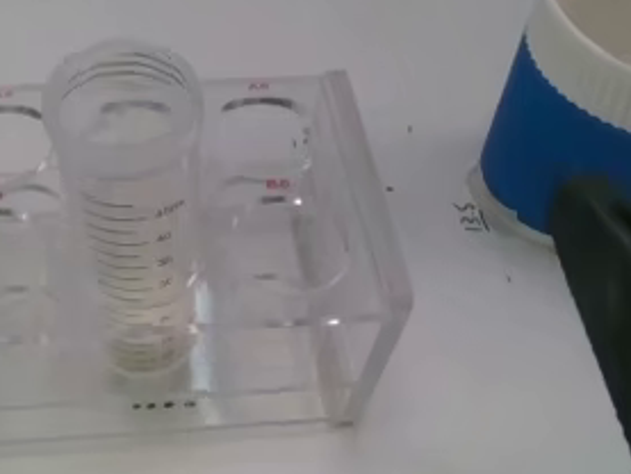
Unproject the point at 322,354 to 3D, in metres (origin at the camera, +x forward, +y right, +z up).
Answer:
(0.236, 0.001, -0.037)

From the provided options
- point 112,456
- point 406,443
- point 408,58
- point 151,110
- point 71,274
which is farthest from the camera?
point 408,58

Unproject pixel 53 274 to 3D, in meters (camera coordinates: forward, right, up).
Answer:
(0.178, -0.065, -0.010)

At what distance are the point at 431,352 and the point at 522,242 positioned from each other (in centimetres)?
6.1

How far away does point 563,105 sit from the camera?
23.3 centimetres

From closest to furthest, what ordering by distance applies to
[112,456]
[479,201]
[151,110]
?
[151,110], [112,456], [479,201]

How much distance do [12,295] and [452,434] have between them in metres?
0.139

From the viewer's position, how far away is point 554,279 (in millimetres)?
277

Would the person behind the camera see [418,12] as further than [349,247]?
Yes

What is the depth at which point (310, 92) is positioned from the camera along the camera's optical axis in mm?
212

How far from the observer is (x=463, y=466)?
232 mm

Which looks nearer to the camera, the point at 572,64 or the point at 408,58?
the point at 572,64

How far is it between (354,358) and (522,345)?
0.066 metres

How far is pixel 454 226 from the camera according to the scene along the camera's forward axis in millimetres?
283

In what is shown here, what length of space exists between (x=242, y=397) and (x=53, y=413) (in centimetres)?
5.7

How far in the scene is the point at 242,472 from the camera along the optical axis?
21.7 centimetres

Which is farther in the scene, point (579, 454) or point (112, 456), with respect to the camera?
point (579, 454)

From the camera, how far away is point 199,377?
22.7 centimetres

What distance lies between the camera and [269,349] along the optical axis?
237 millimetres

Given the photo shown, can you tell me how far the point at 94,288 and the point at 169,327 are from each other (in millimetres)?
22

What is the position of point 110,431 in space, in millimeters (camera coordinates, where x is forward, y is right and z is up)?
(214, -61, -58)

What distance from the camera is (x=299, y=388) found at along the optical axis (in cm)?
23.4

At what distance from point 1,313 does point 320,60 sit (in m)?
0.191
